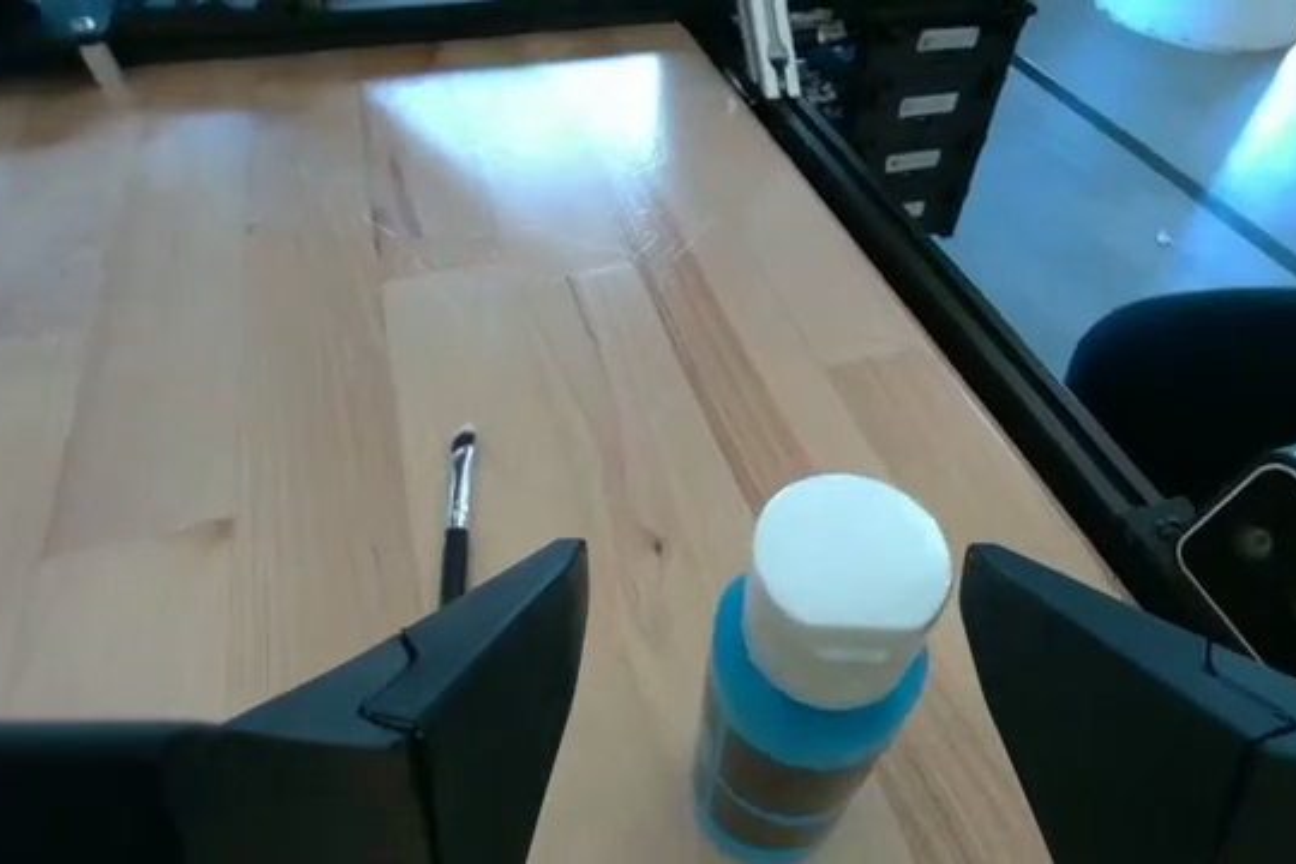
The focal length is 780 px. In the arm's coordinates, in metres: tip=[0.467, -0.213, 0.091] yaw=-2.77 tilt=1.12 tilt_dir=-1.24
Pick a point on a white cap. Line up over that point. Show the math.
White cap: pixel (850, 558)
Where the gripper would land: (772, 575)
Error right in the picture: about 0.009 m
Error up in the picture: about -0.002 m
Picture right, in the arm's axes = (cos(yaw), sin(yaw)) = (cos(-2.77), sin(-2.77)) = (-0.932, -0.363)
Picture up, in the arm's axes = (-sin(yaw), cos(yaw)) = (0.363, -0.932)
Move = error right * picture right + error up * picture up = 0.009 * (-0.932, -0.363) + (-0.002) * (0.363, -0.932) = (-0.009, -0.001) m
Goal = tip + move = (0.467, -0.213) + (-0.009, -0.001) = (0.458, -0.214) m
Length of the move = sqrt((-0.009)^2 + (-0.001)^2) = 0.009 m
Lined up to begin with (within 0.02 m)? 0.009 < 0.02, so yes
